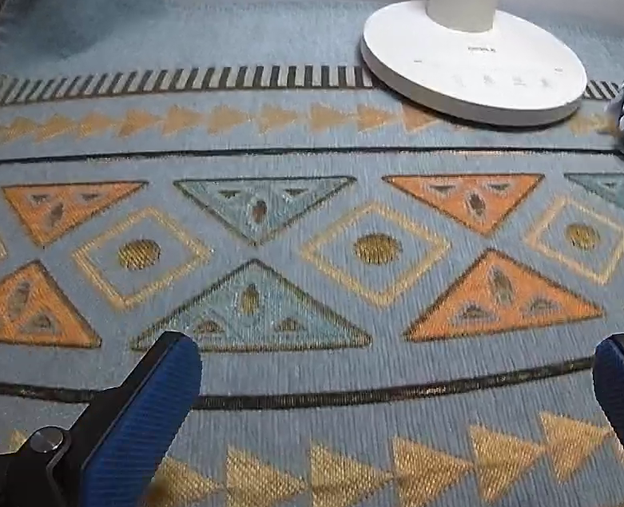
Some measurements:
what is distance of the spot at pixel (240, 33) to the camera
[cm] 32.5 cm
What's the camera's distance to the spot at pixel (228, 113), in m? 0.262 m
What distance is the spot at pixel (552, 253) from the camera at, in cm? 20.0 cm
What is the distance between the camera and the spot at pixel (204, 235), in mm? 205 mm
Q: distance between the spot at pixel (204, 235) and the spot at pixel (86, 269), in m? 0.053 m
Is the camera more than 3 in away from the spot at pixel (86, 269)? yes
